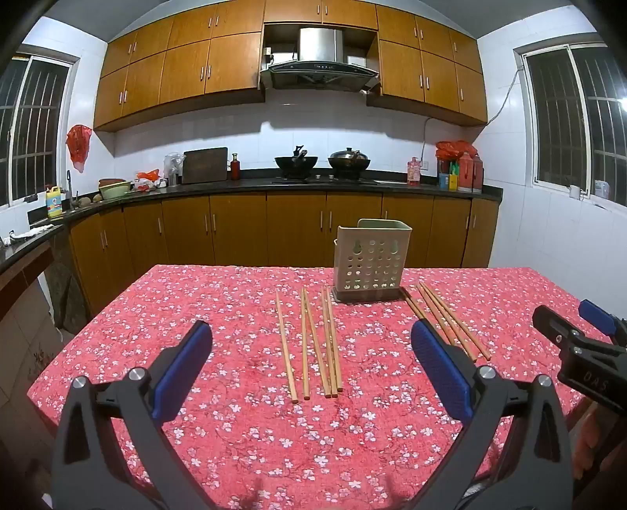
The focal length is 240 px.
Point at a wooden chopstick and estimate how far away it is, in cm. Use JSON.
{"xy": [284, 340], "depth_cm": 33.2}
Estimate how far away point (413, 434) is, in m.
0.183
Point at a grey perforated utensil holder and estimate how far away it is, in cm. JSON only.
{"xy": [371, 252], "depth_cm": 41.2}
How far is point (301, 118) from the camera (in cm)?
182.2
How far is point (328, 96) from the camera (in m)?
1.769
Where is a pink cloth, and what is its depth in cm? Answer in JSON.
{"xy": [364, 448], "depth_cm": 17.5}
